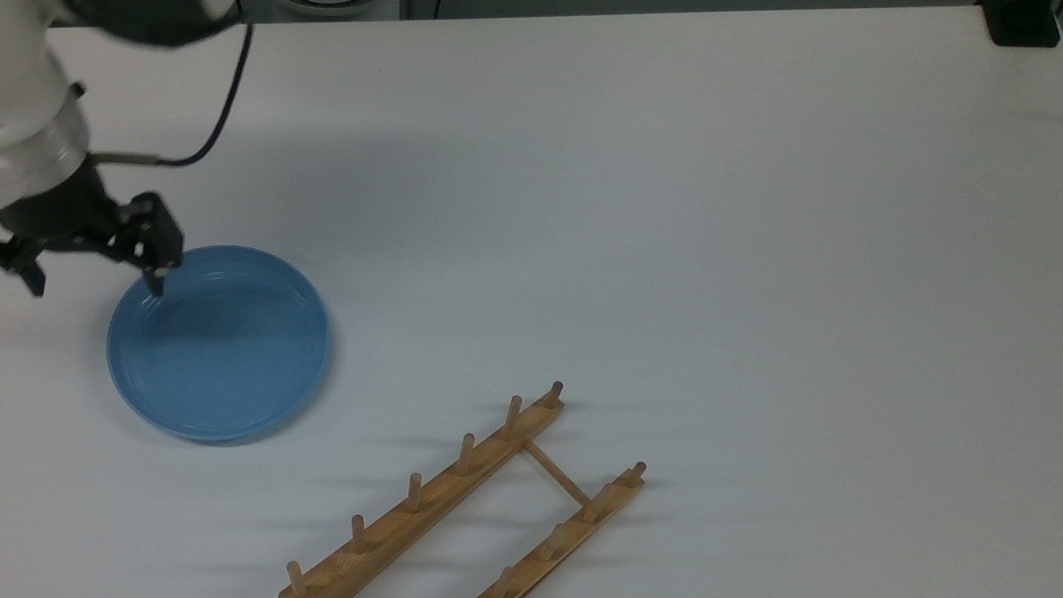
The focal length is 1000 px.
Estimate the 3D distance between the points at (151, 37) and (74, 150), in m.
0.089
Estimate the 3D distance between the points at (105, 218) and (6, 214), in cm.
6.8
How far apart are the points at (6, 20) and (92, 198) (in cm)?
16.3
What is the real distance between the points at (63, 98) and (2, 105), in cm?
4.8
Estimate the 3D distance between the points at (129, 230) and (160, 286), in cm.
5.9
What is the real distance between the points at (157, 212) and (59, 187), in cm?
8.2
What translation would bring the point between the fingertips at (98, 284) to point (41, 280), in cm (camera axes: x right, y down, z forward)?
-4.4, -0.3, -0.6
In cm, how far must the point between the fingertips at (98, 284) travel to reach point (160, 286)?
5.3
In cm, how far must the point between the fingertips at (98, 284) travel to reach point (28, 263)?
7.0
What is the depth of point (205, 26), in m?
0.582
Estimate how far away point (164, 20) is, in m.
0.562
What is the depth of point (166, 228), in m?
0.731
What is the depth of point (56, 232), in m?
0.671
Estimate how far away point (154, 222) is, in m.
0.708
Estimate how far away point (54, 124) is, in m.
0.594
